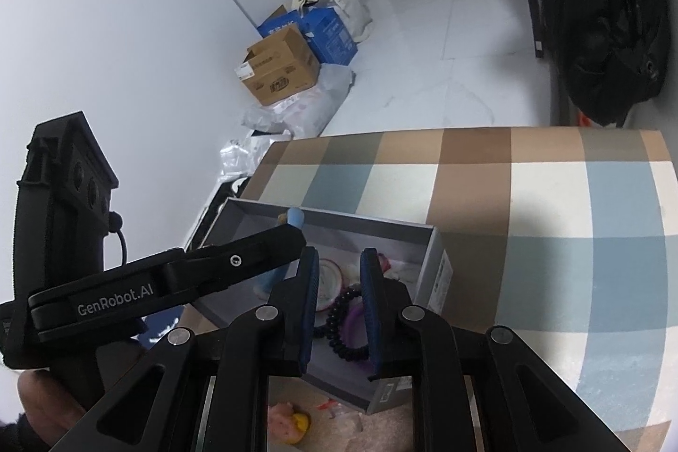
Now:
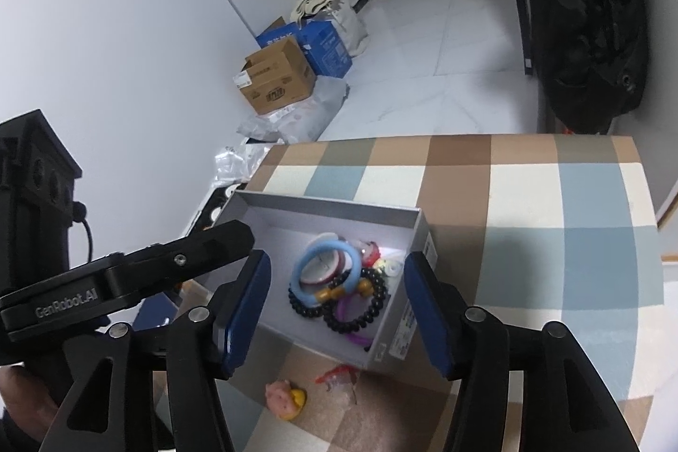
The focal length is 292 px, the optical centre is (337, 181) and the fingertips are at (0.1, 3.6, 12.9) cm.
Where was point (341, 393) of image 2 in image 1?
[346, 421]
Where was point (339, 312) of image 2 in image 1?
[346, 336]
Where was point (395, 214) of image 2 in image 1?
[407, 230]
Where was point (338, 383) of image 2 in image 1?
[342, 412]
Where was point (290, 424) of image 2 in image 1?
[294, 449]
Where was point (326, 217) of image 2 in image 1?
[330, 229]
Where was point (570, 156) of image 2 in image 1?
[597, 154]
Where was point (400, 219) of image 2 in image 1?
[412, 235]
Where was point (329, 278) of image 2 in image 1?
[334, 297]
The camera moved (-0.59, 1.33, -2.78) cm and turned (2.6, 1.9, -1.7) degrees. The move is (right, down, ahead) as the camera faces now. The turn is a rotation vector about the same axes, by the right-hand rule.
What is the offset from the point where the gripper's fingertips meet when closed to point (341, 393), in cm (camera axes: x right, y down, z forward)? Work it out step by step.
In image 1: (346, 421)
Lens distortion: too large to triangulate
Estimated depth ≈ 16.3 cm
Right of the camera ≈ 0.2 cm
Down from the camera ≈ 14.7 cm
From the fingertips = (right, down, depth) - fingertips = (0.2, 14.7, 16.3) - (0.1, 3.6, 12.9) = (0.1, 11.1, 3.4) cm
Between the fingers? no
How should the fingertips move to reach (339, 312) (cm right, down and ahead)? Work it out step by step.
In image 1: (346, 336)
Lens distortion: too large to triangulate
Estimated depth ≈ 19.4 cm
Right of the camera ≈ 0.1 cm
Down from the camera ≈ 9.3 cm
From the fingertips = (right, down, depth) - fingertips = (0.1, 9.3, 19.4) - (0.1, 3.6, 12.9) = (0.0, 5.7, 6.5) cm
Between the fingers? no
